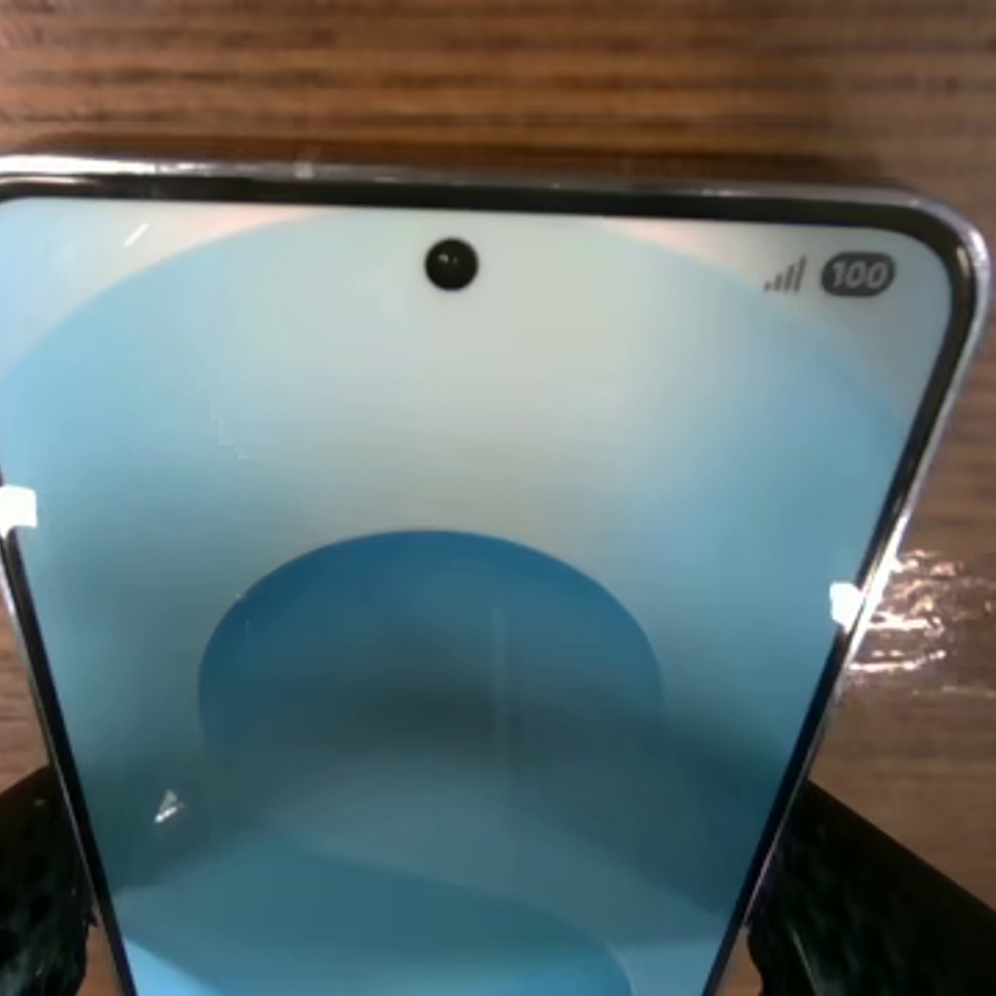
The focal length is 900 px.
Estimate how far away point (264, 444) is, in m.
0.065
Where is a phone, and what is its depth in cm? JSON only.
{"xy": [446, 452], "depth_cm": 6.6}
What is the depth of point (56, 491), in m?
0.067
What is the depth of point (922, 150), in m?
0.064
